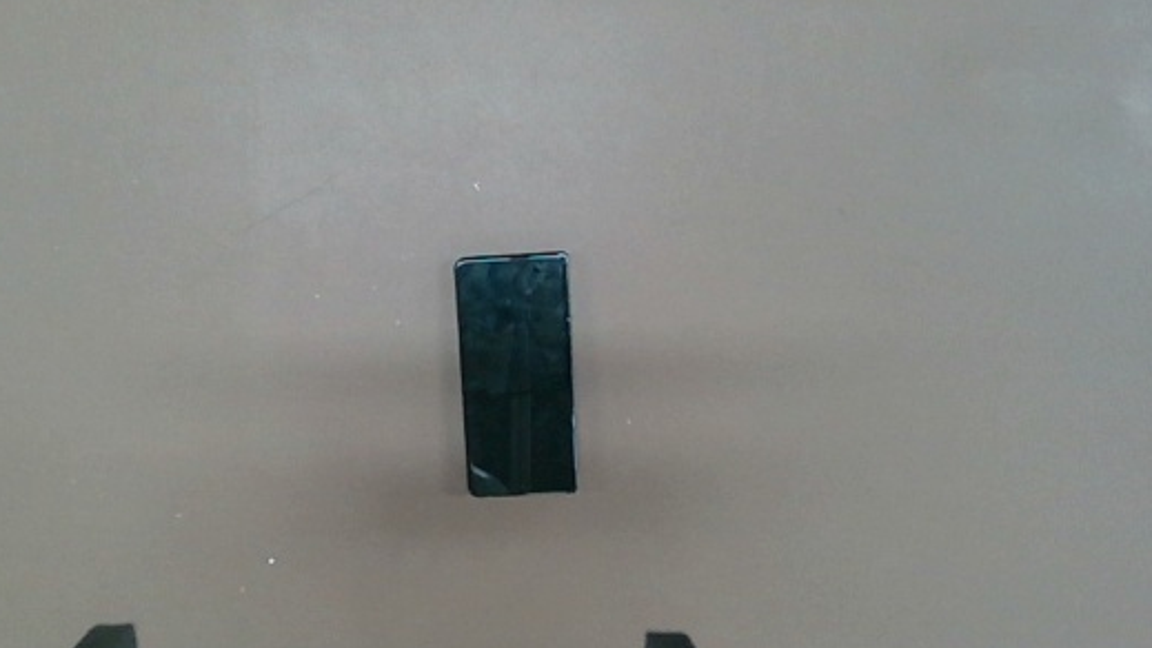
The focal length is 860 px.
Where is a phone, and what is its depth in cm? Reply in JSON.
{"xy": [518, 376], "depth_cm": 55.5}
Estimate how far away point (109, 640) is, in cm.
14.2
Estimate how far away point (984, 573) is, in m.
0.57
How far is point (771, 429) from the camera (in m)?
0.56
